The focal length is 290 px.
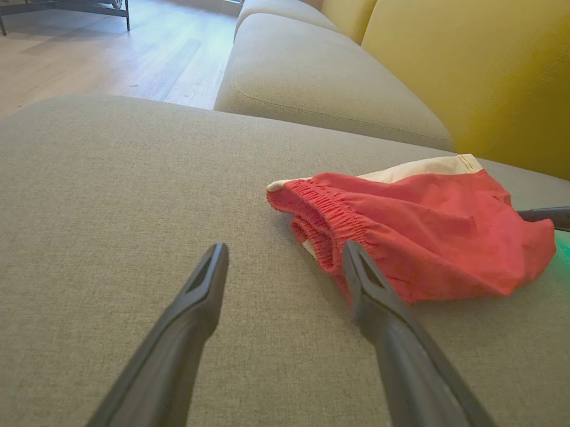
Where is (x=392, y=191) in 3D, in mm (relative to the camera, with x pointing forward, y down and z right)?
(262, -20, 96)

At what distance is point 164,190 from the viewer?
0.25 m

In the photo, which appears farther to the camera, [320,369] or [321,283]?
[321,283]

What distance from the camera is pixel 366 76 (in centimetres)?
83.9

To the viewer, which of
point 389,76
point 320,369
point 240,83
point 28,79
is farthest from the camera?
point 28,79

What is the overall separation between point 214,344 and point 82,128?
0.28m

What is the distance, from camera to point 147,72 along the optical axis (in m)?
1.49

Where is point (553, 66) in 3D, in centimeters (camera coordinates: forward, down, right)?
(55.8, -29.2, 53.1)

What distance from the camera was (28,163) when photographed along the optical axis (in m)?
0.25

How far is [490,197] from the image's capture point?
310 millimetres

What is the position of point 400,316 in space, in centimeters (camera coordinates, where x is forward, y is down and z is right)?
(7.2, 2.6, 2.9)

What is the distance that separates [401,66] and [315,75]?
543mm

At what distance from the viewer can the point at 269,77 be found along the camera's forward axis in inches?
25.44

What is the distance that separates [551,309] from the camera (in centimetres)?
24.3

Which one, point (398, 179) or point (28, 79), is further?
point (28, 79)

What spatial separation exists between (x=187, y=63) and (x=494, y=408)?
1.97 m

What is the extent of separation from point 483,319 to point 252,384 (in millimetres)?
184

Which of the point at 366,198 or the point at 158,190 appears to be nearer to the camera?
the point at 366,198

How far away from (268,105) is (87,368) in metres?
0.55

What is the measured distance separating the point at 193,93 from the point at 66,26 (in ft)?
3.69

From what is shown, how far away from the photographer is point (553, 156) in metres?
0.67

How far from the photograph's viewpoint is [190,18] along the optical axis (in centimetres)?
268.2

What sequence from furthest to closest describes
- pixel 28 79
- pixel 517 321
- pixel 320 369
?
pixel 28 79 → pixel 517 321 → pixel 320 369
